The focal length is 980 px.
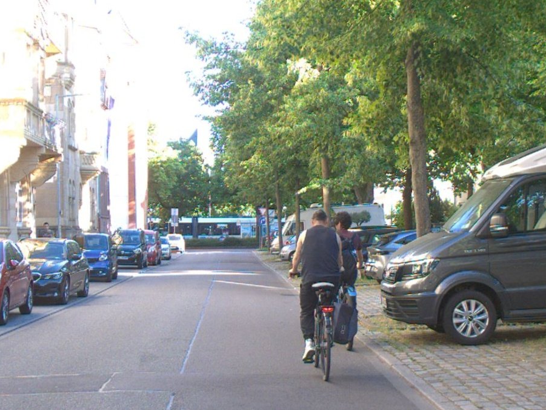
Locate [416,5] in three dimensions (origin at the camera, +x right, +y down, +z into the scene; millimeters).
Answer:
(2125, -2832, 14700)

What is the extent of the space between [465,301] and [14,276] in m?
8.61

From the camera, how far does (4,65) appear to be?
32.4 metres

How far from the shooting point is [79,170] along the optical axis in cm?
4806

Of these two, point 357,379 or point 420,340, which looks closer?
point 357,379

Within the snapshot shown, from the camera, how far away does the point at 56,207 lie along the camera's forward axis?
144 feet

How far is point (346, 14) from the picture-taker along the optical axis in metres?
15.9

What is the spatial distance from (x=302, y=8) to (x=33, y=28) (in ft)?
56.7

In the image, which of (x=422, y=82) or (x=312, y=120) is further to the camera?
(x=312, y=120)

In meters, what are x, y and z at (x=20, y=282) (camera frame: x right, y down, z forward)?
(-4.69, 1.37, 18.04)

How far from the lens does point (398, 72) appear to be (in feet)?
61.3

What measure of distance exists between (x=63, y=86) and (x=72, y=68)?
38.6 inches

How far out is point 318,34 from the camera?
15.4m

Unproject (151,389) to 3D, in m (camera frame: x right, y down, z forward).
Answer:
(-1.20, 1.73, 9.59)

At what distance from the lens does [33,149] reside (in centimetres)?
3245

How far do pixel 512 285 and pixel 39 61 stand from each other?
22492 millimetres

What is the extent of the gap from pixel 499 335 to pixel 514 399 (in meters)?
5.05

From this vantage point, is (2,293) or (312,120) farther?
(312,120)

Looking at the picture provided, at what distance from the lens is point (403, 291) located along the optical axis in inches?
517

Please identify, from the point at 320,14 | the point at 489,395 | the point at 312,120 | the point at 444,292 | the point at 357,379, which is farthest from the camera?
the point at 312,120

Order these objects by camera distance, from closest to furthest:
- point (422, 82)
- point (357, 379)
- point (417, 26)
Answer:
point (357, 379) < point (417, 26) < point (422, 82)

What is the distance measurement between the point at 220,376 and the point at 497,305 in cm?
430

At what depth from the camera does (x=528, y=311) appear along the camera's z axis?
12.9 meters
